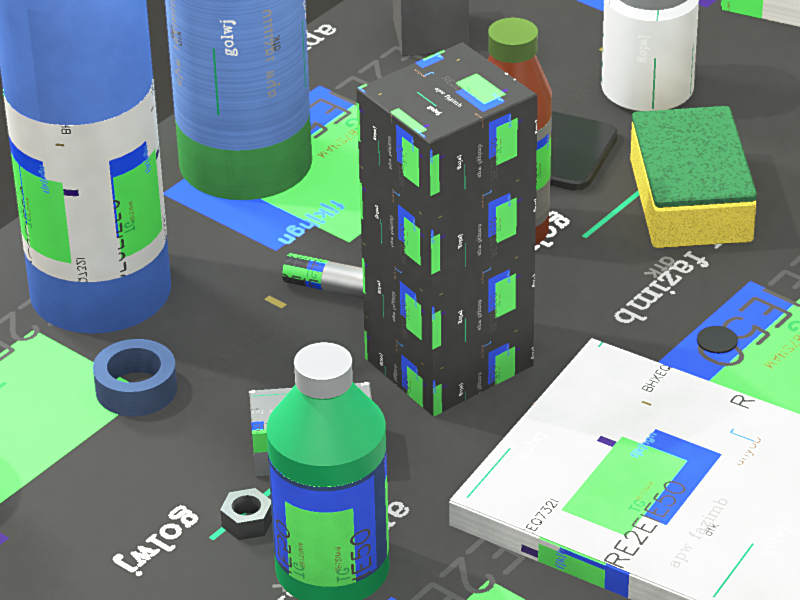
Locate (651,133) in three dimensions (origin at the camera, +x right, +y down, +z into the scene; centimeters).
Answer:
(16.2, -10.7, 178.4)

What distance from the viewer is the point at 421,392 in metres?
1.629

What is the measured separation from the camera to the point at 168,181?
181.7cm

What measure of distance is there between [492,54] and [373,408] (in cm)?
30.5

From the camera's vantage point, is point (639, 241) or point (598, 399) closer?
point (598, 399)

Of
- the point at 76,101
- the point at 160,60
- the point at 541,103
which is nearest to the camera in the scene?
the point at 76,101

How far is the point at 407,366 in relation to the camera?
1.630 meters

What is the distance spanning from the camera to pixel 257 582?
60.02 inches

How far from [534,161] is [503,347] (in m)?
0.127

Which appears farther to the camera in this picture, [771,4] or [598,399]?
[771,4]

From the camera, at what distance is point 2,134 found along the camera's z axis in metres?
3.226

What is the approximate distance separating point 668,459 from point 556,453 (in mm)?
63

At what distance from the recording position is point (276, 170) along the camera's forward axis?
179.2 cm

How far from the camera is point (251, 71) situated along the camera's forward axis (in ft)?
5.703

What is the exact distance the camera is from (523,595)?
1.513 m

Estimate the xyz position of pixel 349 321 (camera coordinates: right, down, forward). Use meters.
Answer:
(-0.031, 0.013, 1.701)

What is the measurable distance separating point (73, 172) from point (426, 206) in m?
0.223
